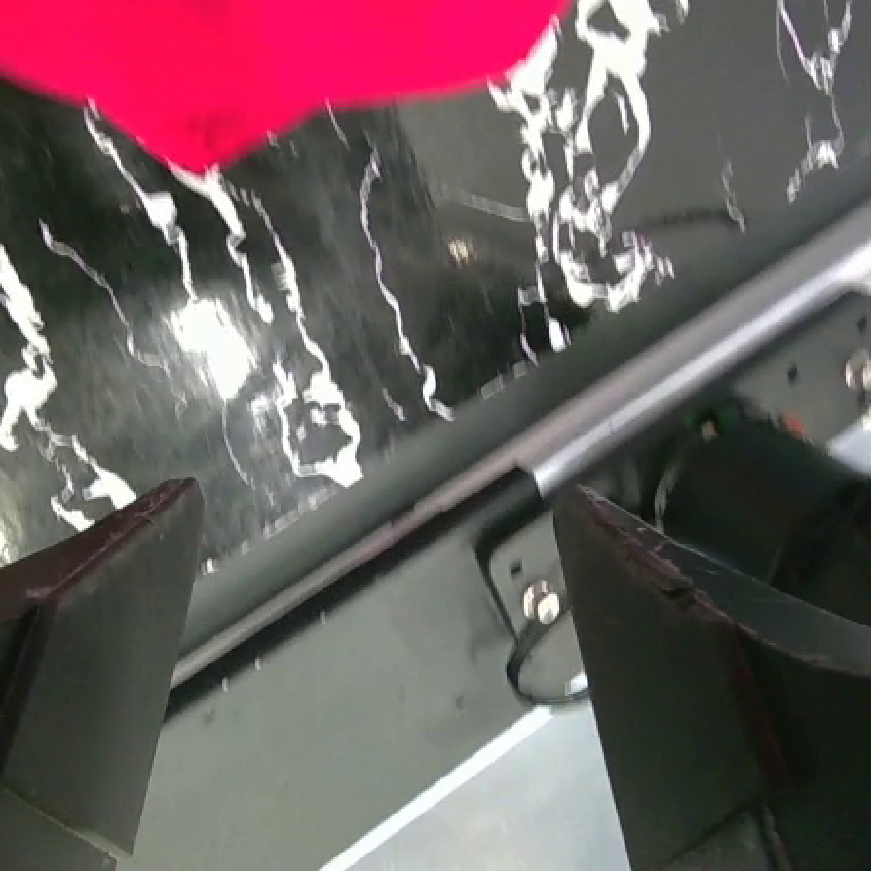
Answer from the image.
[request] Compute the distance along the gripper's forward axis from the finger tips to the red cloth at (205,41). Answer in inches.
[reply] 3.6 in
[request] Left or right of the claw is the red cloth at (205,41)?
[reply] left
